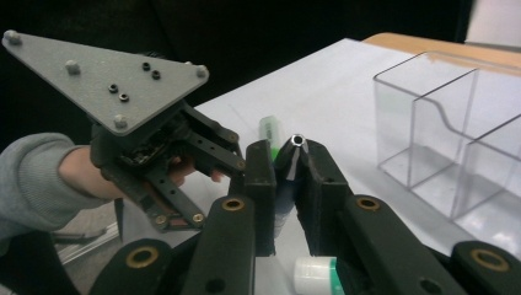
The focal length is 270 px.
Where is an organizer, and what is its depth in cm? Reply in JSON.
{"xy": [449, 95], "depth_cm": 19.8}
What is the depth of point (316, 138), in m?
0.342
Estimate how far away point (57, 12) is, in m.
0.926
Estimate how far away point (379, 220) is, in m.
0.064
